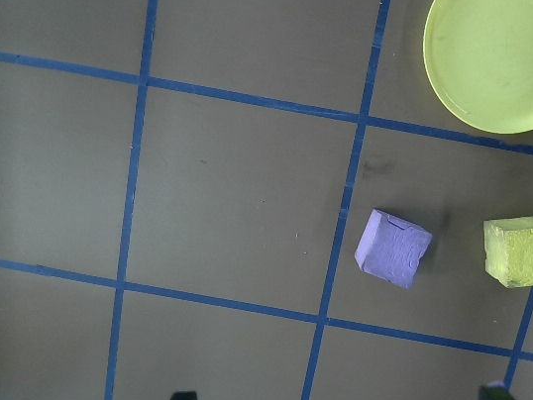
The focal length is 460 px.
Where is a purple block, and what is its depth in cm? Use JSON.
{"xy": [391, 248], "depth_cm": 47.2}
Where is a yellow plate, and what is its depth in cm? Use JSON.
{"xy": [512, 55], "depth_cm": 48.6}
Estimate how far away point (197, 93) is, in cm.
50.4
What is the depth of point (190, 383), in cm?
57.4
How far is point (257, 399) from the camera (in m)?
0.576
